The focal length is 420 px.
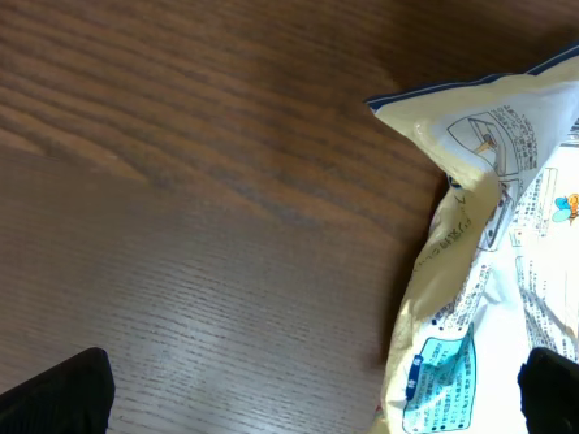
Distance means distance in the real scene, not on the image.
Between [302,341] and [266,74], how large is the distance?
15.4 centimetres

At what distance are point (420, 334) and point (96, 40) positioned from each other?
0.752 feet

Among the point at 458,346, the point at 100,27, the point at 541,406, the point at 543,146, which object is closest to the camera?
the point at 541,406

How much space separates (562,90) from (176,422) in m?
0.267

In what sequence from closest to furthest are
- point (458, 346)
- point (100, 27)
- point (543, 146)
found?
point (543, 146), point (458, 346), point (100, 27)

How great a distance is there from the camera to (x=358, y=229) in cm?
24.4

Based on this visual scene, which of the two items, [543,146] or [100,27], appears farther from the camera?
[100,27]

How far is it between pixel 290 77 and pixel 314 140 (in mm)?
38

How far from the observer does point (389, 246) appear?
0.245 m

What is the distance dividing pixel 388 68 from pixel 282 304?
5.85 inches

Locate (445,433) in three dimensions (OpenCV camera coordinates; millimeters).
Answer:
(76, 105, 198)

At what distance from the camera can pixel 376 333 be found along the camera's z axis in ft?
0.811

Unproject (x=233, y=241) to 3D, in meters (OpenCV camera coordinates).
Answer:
(-0.032, 0.014, 0.244)

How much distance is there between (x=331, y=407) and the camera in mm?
249

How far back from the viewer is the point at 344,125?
24.0cm

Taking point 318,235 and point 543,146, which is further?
point 318,235

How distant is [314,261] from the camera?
245mm

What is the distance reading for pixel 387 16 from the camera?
0.778ft

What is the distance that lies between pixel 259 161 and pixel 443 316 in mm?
128

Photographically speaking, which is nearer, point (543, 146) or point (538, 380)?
point (538, 380)

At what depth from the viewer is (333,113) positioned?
0.240 meters

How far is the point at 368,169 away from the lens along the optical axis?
9.53 inches

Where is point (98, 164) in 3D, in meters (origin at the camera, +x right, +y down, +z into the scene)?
(-0.106, -0.029, 0.241)
